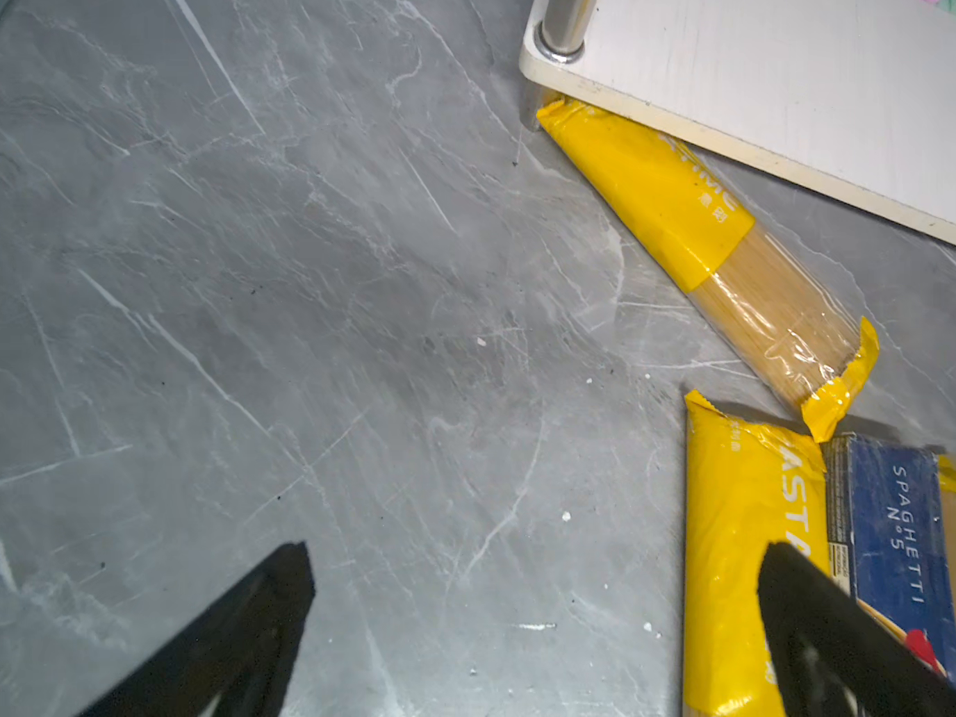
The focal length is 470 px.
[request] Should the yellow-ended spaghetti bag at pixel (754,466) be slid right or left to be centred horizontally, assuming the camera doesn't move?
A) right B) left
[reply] B
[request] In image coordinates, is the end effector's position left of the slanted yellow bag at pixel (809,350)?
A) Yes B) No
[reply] A
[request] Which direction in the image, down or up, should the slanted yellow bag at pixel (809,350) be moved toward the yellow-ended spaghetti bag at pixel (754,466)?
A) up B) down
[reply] B
